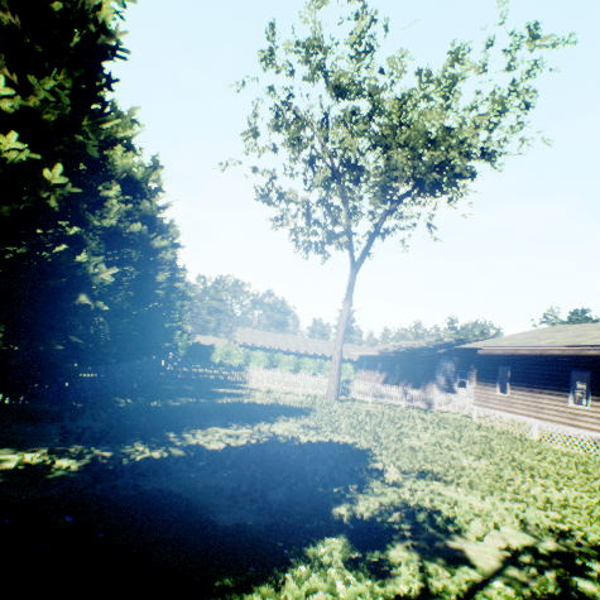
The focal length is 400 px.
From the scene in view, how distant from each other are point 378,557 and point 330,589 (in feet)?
3.24

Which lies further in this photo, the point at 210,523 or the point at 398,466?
the point at 398,466

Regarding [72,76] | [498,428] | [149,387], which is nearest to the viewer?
[72,76]

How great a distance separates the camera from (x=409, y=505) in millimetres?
6795

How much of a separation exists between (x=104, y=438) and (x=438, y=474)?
7.56 meters

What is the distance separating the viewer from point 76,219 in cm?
1292

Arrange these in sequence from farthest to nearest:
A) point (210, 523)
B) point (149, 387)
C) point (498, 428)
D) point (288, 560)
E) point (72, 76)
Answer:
point (498, 428) → point (149, 387) → point (72, 76) → point (210, 523) → point (288, 560)

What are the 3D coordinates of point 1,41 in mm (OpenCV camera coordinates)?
(-5119, -4441, 7284)

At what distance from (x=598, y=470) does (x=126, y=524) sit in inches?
566

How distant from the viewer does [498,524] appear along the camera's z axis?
21.1 feet

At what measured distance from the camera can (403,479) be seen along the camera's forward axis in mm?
8307

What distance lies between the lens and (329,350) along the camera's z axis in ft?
189

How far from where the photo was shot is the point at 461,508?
714 cm

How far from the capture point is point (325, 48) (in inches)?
759

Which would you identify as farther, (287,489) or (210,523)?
(287,489)

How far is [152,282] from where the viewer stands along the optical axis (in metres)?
23.3

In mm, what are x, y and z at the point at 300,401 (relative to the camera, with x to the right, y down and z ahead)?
(27, 5606, 22112)

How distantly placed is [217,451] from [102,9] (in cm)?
942

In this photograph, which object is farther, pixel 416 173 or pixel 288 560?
pixel 416 173

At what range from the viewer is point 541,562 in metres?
5.29

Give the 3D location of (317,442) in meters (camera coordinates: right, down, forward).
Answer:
(0.51, 4.06, 11.30)

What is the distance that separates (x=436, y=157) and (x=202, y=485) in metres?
24.2

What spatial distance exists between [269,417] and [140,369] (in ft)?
24.6
